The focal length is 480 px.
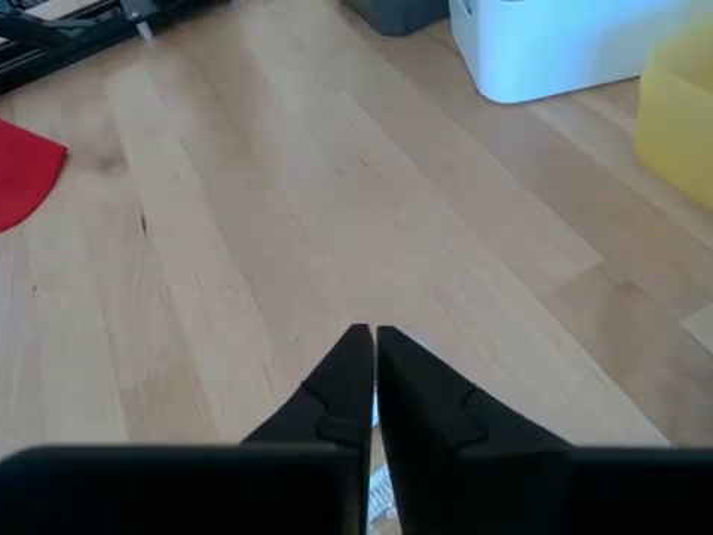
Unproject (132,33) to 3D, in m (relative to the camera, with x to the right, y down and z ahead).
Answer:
(-0.243, -0.255, 0.508)

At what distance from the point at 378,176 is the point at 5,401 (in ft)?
0.92

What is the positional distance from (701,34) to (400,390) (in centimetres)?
31.4

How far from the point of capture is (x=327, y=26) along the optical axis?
461mm

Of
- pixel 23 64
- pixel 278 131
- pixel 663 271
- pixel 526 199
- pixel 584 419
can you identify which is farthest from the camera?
pixel 23 64

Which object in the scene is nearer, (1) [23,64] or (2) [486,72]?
(2) [486,72]

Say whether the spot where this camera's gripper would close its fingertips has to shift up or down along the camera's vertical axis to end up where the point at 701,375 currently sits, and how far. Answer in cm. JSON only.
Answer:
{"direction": "down", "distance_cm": 3.3}

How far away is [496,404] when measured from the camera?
0.07 metres

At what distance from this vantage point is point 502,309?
270mm

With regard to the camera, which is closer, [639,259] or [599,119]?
[639,259]

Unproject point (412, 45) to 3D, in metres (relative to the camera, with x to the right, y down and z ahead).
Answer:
(0.048, -0.194, 0.421)

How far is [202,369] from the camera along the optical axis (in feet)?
0.91

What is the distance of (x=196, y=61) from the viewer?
464 millimetres

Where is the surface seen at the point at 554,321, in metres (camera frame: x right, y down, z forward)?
(0.105, 0.029, 0.261)

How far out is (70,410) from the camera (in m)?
0.27

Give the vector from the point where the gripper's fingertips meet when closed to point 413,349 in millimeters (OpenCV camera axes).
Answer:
(6, -2, -18)

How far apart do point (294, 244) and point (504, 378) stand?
153 mm

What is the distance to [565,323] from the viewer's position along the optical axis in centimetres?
26.0

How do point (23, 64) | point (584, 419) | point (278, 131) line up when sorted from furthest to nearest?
point (23, 64), point (278, 131), point (584, 419)

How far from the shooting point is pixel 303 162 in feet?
1.18

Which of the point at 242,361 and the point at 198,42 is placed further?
the point at 198,42

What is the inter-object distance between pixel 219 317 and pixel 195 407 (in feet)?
0.19

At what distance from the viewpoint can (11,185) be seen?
391mm

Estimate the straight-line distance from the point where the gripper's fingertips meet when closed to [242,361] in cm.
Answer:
18.3

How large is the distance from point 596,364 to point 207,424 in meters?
0.20

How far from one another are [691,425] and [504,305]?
3.86 inches

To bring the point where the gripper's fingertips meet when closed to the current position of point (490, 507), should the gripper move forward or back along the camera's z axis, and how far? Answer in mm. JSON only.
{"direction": "back", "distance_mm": 59}
